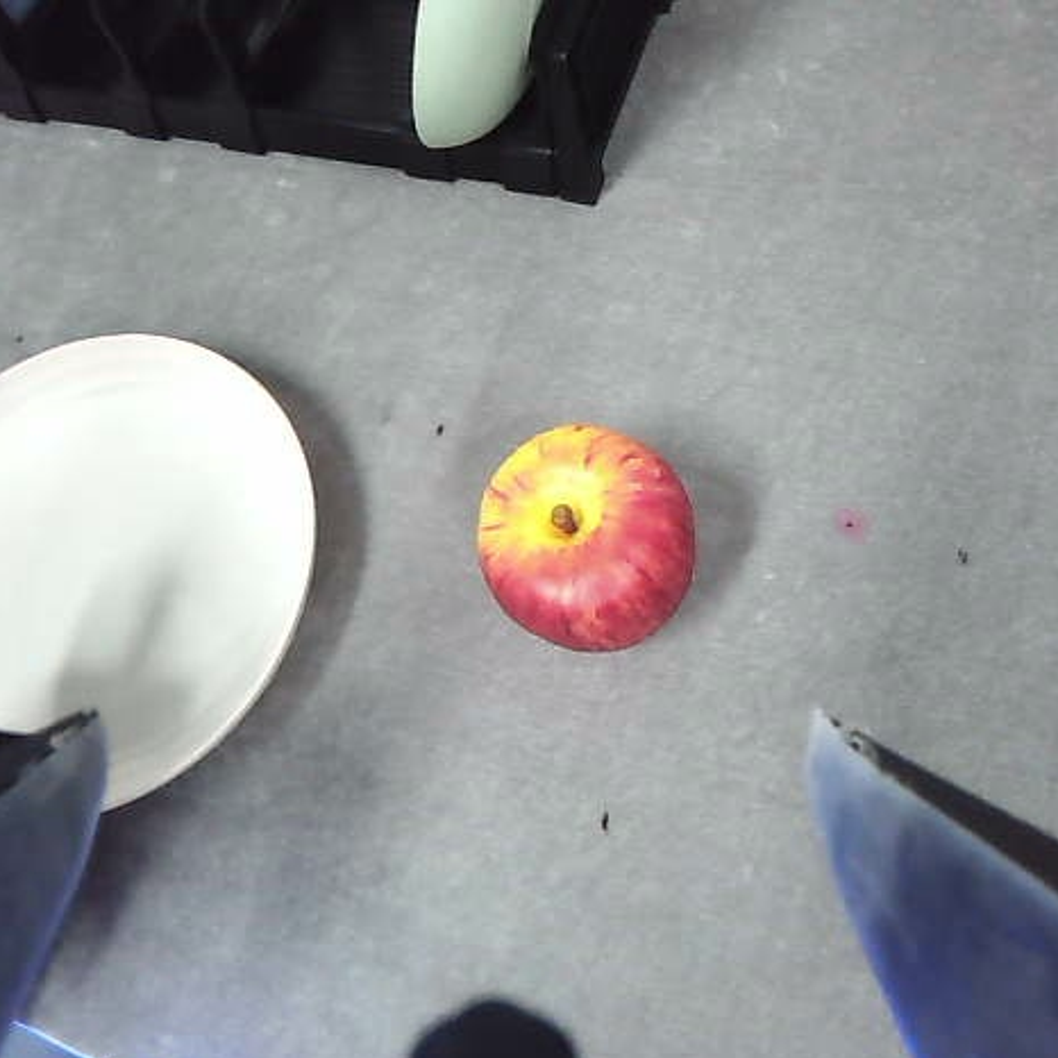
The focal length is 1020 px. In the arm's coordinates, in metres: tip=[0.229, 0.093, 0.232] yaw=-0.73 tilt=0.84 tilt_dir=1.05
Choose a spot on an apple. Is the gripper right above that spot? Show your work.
Apple: at (586, 539)
Going straight down, the gripper lands at: (627, 911)
Gap right in the picture ≈ -0.002 m
Gap up in the picture ≈ 0.101 m
Picture right, in the arm's axes = (cos(yaw), sin(yaw)) = (cos(-0.73), sin(-0.73)) = (0.745, -0.667)
Picture up, in the arm's axes = (-sin(yaw), cos(yaw)) = (0.667, 0.745)
Move = gap right × picture right + gap up × picture up = -0.002 × (0.745, -0.667) + 0.101 × (0.667, 0.745) = (0.066, 0.077) m
Target = tip + move = (0.229, 0.093) + (0.066, 0.077) = (0.295, 0.170) m
Length of the move = √(0.066² + 0.077²) = 0.101 m
Lined up (within 0.02 m)? 0.101 ≥ 0.02, so no
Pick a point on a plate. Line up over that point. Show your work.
Plate: at (101, 546)
Going straight down, the gripper lands at: (627, 911)
Gap right in the picture ≈ -0.211 m
Gap up in the picture ≈ 0.146 m
Picture right, in the arm's axes = (cos(yaw), sin(yaw)) = (cos(-0.73), sin(-0.73)) = (0.745, -0.667)
Picture up, in the arm's axes = (-sin(yaw), cos(yaw)) = (0.667, 0.745)
Move = gap right × picture right + gap up × picture up = -0.211 × (0.745, -0.667) + 0.146 × (0.667, 0.745) = (-0.060, 0.250) m
Target = tip + move = (0.229, 0.093) + (-0.060, 0.250) = (0.169, 0.343) m
Length of the move = √((-0.060)² + 0.250²) = 0.257 m
Lined up to begin with (within 0.02 m)? 0.257 ≥ 0.02, so no
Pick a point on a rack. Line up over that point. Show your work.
Rack: at (282, 91)
Going straight down, the gripper lands at: (627, 911)
Gap right in the picture ≈ -0.138 m
Gap up in the picture ≈ 0.355 m
Picture right, in the arm's axes = (cos(yaw), sin(yaw)) = (cos(-0.73), sin(-0.73)) = (0.745, -0.667)
Picture up, in the arm's axes = (-sin(yaw), cos(yaw)) = (0.667, 0.745)
Move = gap right × picture right + gap up × picture up = -0.138 × (0.745, -0.667) + 0.355 × (0.667, 0.745) = (0.134, 0.357) m
Target = tip + move = (0.229, 0.093) + (0.134, 0.357) = (0.363, 0.450) m
Length of the move = √(0.134² + 0.357²) = 0.381 m
Lined up to begin with (within 0.02 m)? 0.381 ≥ 0.02, so no
